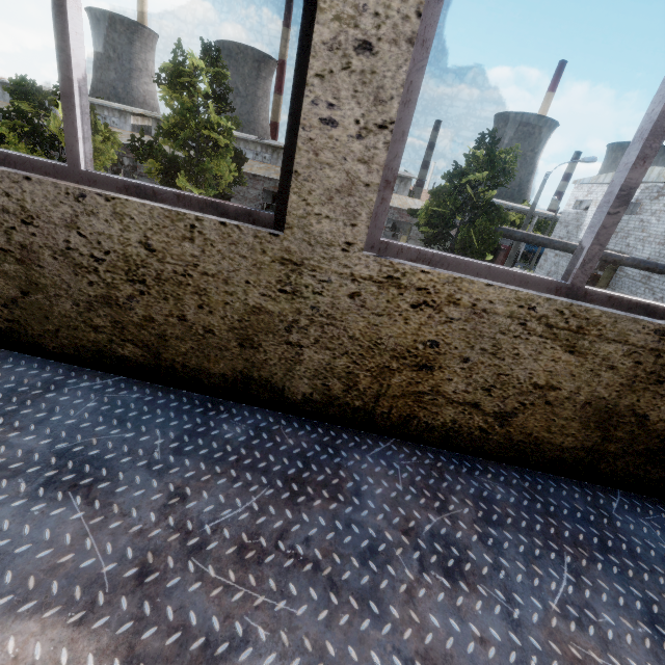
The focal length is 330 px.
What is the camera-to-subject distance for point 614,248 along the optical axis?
29.5 m

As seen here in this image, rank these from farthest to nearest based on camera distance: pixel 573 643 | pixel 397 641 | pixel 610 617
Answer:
1. pixel 610 617
2. pixel 573 643
3. pixel 397 641

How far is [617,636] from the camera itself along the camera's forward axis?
112 centimetres

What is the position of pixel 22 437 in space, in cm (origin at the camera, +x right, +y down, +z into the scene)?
(-123, 42, 132)

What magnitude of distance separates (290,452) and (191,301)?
846 millimetres

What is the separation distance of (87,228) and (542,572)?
2.35 metres

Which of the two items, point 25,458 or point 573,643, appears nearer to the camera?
point 573,643

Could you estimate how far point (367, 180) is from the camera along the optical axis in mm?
1304

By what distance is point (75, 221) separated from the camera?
1.46 metres

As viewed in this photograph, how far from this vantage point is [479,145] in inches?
658

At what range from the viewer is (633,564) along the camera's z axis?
1.39m

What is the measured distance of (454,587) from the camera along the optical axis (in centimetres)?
115

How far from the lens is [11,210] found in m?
1.47

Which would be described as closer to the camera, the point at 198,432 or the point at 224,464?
the point at 224,464

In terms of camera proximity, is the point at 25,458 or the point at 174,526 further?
the point at 25,458

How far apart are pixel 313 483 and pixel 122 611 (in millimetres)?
718

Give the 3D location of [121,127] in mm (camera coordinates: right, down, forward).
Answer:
(-25994, -25228, 40875)

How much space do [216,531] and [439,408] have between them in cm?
113

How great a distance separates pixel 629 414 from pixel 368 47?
1.96m

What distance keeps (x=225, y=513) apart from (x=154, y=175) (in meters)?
19.5

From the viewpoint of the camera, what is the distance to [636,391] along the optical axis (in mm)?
1565

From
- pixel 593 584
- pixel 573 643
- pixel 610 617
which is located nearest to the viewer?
pixel 573 643

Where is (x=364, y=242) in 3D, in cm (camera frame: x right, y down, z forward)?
(13, -38, 140)
